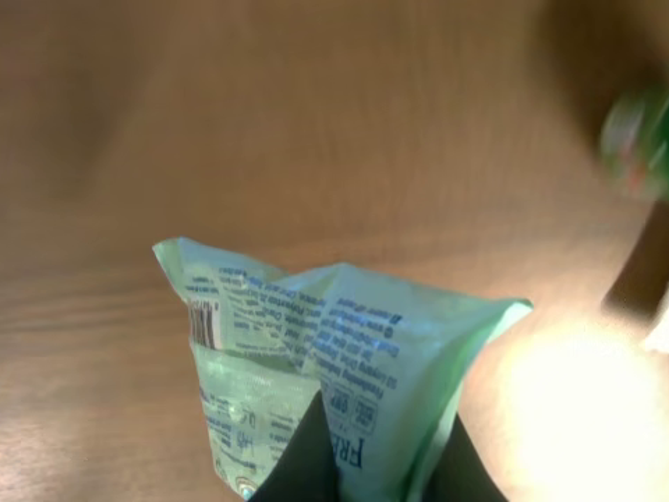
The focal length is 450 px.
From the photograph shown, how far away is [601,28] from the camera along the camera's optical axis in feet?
0.858

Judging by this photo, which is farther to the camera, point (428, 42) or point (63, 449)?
point (63, 449)

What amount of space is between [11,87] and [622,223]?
1.289ft

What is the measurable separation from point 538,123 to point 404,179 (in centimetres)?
9.2

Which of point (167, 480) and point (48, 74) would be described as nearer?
point (48, 74)

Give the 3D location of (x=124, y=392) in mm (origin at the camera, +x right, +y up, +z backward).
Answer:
(-145, -99, -328)

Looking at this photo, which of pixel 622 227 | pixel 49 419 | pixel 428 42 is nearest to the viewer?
pixel 428 42

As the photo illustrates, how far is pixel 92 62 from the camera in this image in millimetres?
279

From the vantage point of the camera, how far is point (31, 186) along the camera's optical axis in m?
0.297

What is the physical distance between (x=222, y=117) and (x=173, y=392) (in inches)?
7.51

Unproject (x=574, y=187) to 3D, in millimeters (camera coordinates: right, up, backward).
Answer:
(158, 42, -283)

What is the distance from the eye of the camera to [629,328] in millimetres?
304

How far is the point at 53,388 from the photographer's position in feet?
1.078

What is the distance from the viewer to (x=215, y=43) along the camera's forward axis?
0.897ft

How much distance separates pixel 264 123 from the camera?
0.927 feet

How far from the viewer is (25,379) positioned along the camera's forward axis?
1.075 ft

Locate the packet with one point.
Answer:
(335, 349)

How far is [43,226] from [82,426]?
14.3cm
